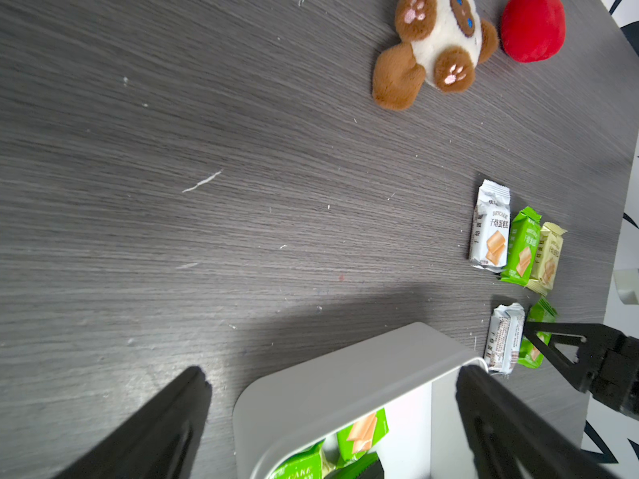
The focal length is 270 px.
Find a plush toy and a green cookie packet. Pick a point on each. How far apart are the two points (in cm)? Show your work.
Plush toy: at (449, 40), depth: about 18.8 cm
Green cookie packet: at (524, 228), depth: about 29.8 cm
Gap across the image: about 18.2 cm
Depth gap = 29.8 - 18.8 = 11.0 cm
Distance = sqrt(gap across the image^2 + depth gap^2) = sqrt(18.2^2 + 11.0^2) = 21.3 cm
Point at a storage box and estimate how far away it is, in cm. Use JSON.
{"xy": [396, 371], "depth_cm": 18.1}
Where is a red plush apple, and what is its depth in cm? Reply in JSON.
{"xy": [532, 30], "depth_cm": 25.0}
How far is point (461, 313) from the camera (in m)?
0.284
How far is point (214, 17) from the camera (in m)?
0.149
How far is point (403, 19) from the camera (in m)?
0.182
